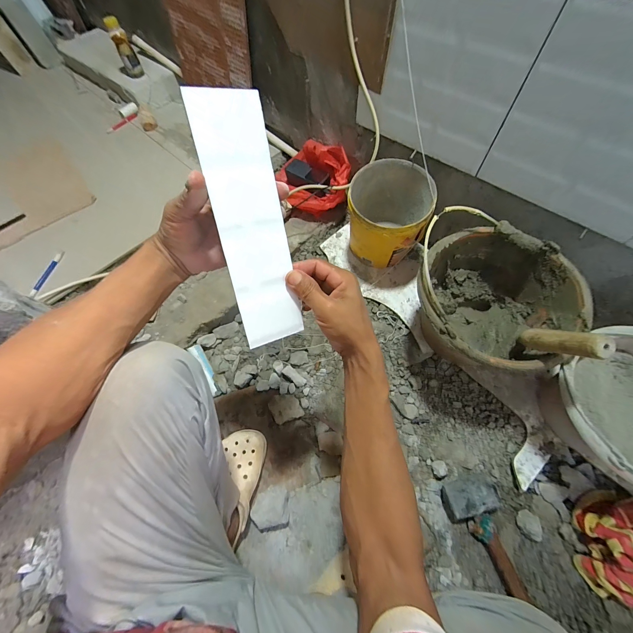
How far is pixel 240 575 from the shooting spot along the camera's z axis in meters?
0.365

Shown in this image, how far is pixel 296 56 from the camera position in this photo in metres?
0.641

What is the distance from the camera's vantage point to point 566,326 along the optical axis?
0.483m

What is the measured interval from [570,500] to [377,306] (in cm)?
54.1

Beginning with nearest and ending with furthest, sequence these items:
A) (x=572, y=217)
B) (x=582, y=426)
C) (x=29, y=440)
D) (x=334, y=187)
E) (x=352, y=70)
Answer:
(x=29, y=440)
(x=582, y=426)
(x=572, y=217)
(x=352, y=70)
(x=334, y=187)

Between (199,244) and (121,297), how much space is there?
0.327ft

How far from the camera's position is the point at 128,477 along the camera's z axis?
0.276m

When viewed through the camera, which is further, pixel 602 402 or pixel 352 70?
pixel 352 70

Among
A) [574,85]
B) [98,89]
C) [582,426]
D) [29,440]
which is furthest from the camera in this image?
[98,89]

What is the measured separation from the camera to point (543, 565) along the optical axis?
20.21 inches

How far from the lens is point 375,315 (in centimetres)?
71.7

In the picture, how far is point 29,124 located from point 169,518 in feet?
6.724

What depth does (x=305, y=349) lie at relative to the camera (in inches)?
28.28

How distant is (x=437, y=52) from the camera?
1.489ft

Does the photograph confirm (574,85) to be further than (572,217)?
No

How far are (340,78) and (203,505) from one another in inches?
32.85

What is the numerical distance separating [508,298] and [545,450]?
32.2 centimetres

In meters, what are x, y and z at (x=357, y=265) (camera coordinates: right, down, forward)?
(0.114, -0.142, 0.759)

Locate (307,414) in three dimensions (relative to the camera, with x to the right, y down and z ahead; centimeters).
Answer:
(-2.2, 23.5, 66.0)

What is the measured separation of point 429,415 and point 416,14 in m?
0.744

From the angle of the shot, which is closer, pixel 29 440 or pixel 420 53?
pixel 29 440

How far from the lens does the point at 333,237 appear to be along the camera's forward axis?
81.2 centimetres

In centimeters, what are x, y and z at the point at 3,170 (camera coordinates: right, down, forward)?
(-110.5, -51.6, 96.9)
